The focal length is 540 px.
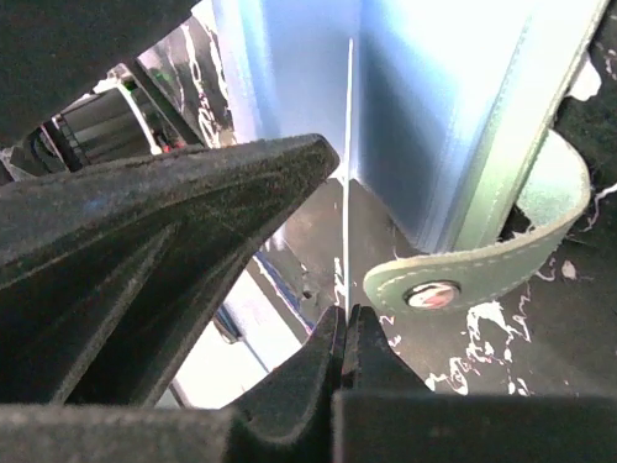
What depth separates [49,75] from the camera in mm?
146

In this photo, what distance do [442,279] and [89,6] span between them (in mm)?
108

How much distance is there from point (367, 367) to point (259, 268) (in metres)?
0.301

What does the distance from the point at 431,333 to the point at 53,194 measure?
0.138 meters

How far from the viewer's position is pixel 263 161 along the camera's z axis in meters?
0.101

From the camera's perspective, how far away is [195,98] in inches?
12.45

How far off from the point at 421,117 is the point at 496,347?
0.074 meters

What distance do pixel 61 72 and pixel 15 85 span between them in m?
0.011

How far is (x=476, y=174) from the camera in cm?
11.3

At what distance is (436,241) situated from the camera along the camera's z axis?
14.0 cm

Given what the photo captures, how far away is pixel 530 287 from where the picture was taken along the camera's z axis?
0.409 ft

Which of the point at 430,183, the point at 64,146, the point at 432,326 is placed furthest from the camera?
the point at 64,146

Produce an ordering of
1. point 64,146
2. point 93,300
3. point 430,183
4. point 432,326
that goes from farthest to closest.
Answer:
point 64,146
point 432,326
point 430,183
point 93,300

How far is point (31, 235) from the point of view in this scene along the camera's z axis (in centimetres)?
8.1

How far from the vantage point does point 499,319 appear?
0.471ft

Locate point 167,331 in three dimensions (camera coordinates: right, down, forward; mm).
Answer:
(-30, 21, 118)

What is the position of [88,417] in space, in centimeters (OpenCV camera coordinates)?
(-1.3, 1.1, 3.4)

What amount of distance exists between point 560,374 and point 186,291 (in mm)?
94

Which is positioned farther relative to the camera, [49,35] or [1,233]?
[49,35]

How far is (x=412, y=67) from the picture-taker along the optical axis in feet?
0.384

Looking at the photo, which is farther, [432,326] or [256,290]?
[256,290]

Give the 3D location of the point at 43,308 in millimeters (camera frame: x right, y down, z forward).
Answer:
(-44, 13, 96)

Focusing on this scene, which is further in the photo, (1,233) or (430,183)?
(430,183)
